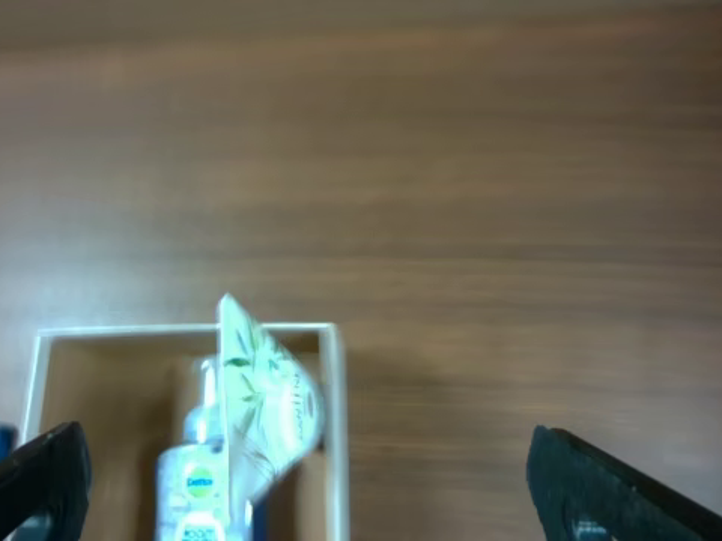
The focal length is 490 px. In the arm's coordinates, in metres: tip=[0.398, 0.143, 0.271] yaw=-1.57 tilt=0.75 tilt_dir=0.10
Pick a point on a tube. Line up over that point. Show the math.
Tube: pixel (263, 406)
Where the gripper would land: (358, 436)
Offset right in the image ≈ -0.036 m
Offset up in the image ≈ 0.013 m
Image right, in the arm's axes = (cos(yaw), sin(yaw)) = (cos(-1.57), sin(-1.57)) = (0.001, -1.000)
Image up, in the arm's axes = (-sin(yaw), cos(yaw)) = (1.000, 0.001)
Move = offset right × image right + offset up × image up = -0.036 × (0.001, -1.000) + 0.013 × (1.000, 0.001) = (0.013, 0.036) m
Goal = tip + move = (0.398, 0.143) + (0.013, 0.036) = (0.411, 0.179) m
Distance to move = √(0.013² + 0.036²) = 0.038 m
Lined up to begin with (within 0.02 m)? 0.038 ≥ 0.02, so no
